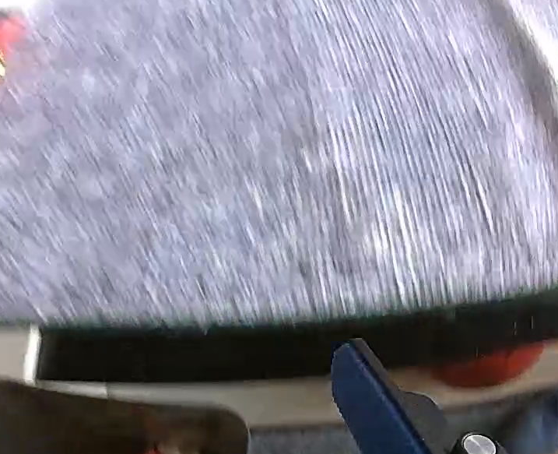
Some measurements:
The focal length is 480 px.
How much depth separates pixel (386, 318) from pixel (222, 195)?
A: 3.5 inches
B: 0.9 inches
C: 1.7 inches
B
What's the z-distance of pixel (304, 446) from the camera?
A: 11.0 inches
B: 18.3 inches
B
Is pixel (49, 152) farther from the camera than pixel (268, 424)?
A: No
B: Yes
A
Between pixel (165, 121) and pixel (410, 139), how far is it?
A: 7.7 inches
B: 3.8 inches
B
